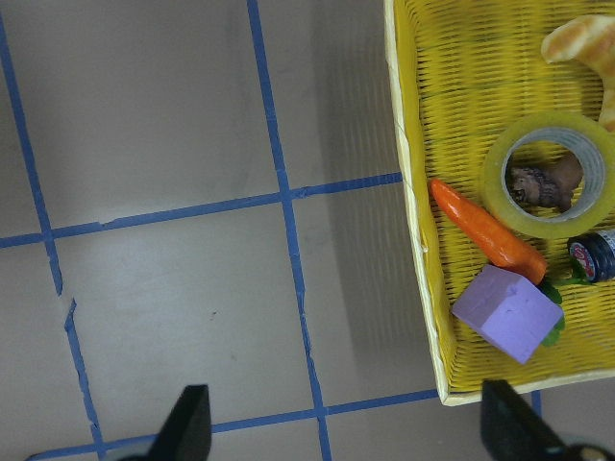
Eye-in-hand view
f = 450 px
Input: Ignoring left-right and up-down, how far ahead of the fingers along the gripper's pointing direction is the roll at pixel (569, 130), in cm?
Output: Around 23 cm to go.
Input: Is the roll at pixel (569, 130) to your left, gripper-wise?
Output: nope
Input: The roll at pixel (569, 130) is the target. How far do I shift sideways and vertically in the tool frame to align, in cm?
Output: You'd move 21 cm to the right and 12 cm up.
